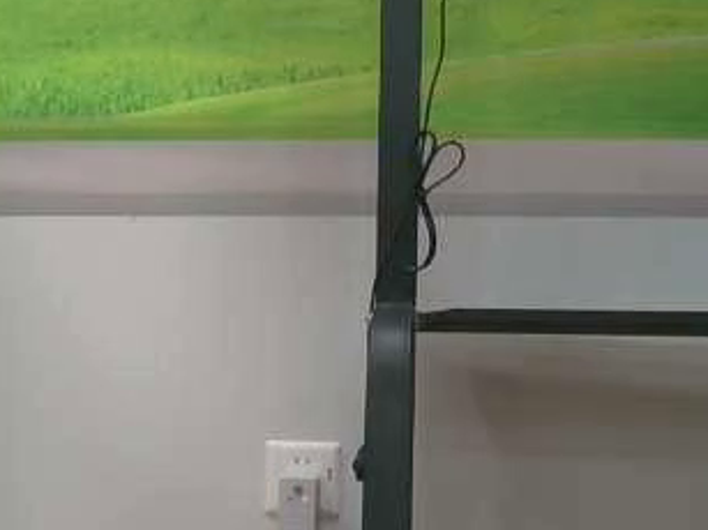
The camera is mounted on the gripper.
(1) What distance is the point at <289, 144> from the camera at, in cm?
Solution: 103.4
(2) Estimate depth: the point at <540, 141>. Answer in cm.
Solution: 102.5
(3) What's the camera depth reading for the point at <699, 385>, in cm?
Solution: 100.7
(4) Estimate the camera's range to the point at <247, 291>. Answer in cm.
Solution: 102.8
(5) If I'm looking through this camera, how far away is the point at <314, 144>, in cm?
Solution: 103.3
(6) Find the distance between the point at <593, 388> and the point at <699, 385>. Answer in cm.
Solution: 11.7
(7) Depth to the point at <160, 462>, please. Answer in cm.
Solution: 102.4
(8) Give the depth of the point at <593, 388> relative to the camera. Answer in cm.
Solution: 101.0
